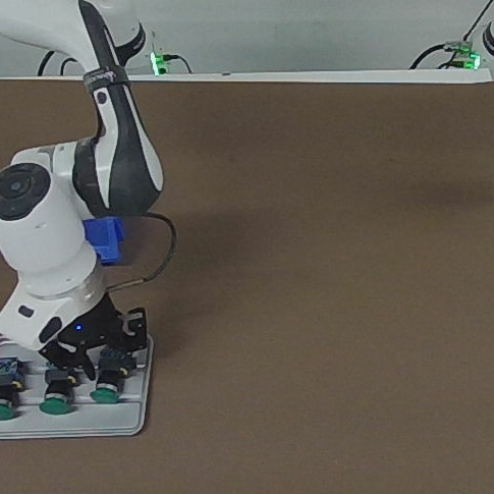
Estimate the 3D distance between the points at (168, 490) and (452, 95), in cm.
85.9
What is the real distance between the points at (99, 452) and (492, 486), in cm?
51.9
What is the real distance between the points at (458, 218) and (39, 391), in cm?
70.0
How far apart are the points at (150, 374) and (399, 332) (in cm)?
36.9
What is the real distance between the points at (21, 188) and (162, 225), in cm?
41.1
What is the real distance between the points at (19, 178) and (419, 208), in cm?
64.6
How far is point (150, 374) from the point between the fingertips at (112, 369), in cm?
5.3
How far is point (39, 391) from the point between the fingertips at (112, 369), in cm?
10.2
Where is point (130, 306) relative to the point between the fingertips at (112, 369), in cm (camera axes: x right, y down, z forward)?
0.5, -7.8, 7.2
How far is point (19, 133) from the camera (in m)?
1.152
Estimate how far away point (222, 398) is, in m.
0.878
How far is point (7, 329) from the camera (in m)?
0.700
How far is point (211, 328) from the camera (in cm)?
94.0
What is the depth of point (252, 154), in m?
1.137
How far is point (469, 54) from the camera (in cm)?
142.6
